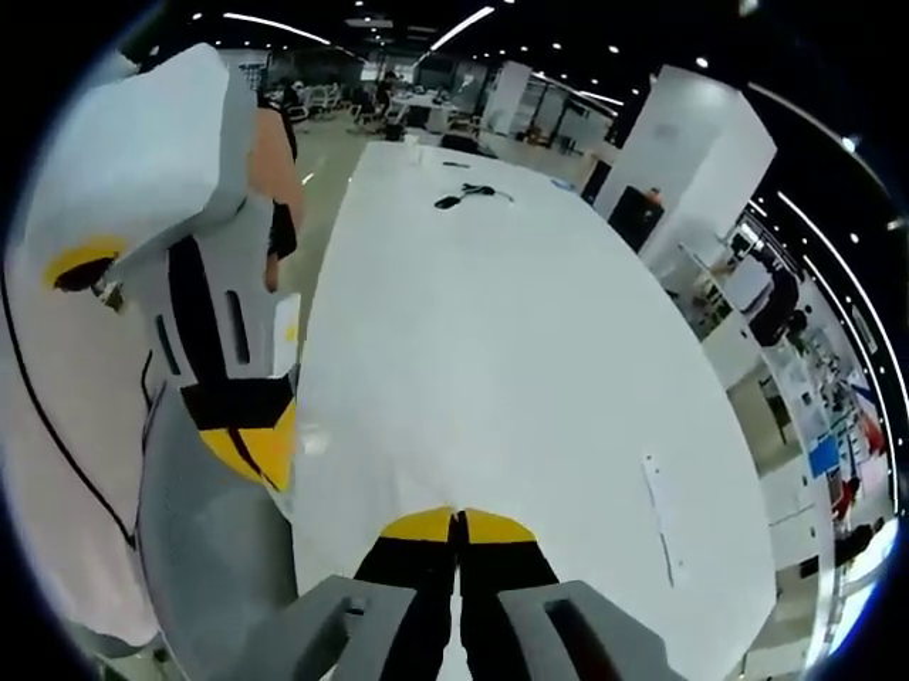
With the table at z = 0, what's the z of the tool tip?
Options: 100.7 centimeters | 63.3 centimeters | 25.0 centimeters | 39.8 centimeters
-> 25.0 centimeters
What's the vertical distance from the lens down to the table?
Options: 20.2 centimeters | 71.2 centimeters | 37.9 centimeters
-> 37.9 centimeters
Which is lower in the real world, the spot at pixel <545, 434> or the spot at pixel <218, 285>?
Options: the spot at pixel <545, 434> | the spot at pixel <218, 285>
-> the spot at pixel <545, 434>
